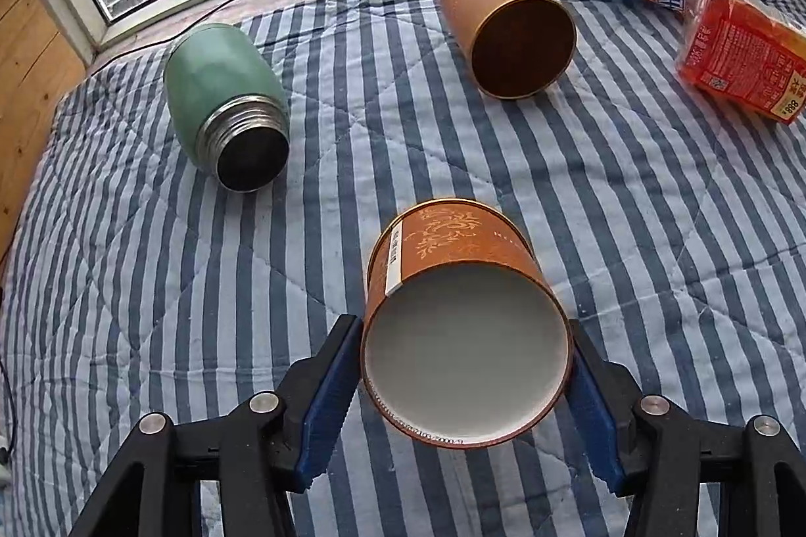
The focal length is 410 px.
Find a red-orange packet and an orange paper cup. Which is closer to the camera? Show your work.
Red-orange packet: at (748, 57), depth ≈ 19.9 cm
Orange paper cup: at (459, 288), depth ≈ 9.7 cm
Compare the depths: 9.7 < 19.9
Answer: orange paper cup
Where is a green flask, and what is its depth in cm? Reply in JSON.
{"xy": [225, 103], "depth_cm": 18.8}
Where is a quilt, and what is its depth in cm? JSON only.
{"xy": [656, 195], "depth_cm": 21.6}
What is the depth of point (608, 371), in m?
0.09
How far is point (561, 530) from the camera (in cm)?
13.3
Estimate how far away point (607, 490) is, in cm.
14.1
